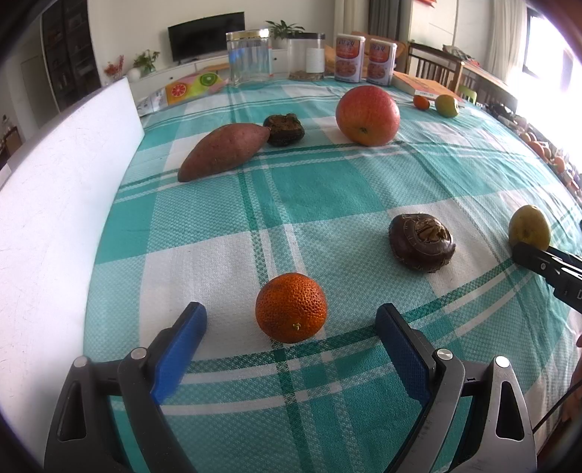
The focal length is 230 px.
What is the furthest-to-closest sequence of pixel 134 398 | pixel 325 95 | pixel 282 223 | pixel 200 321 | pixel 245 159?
pixel 325 95 > pixel 245 159 > pixel 282 223 > pixel 200 321 > pixel 134 398

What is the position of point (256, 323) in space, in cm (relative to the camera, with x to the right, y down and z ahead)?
(-1.8, 4.4, 11.0)

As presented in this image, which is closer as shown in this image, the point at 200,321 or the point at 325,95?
the point at 200,321

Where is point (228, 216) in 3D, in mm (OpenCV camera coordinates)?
(-44, -14, 156)

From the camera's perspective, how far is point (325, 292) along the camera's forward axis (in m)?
0.121

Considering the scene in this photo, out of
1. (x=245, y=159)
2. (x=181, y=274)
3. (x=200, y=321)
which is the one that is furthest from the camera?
(x=245, y=159)

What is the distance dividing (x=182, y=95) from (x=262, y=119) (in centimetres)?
20.9

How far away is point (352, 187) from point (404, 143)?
0.401 feet

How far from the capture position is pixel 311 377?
0.305 feet

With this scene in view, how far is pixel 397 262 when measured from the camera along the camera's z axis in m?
0.132

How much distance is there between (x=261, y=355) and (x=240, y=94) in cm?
40.6

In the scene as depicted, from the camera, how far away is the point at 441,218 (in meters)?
0.156

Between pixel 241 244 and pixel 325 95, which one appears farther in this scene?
pixel 325 95

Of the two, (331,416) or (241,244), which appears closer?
(331,416)

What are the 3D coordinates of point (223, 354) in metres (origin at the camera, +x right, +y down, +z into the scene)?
(-0.033, 0.057, 0.099)

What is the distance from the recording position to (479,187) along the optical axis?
7.48 inches

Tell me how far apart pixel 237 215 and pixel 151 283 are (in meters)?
0.074

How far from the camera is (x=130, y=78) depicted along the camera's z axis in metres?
1.671

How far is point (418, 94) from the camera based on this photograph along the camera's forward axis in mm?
394

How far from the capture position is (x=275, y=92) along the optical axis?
13.80 inches

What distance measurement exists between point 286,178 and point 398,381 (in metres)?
0.162

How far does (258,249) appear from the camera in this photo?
0.454ft

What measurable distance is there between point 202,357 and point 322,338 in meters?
0.061
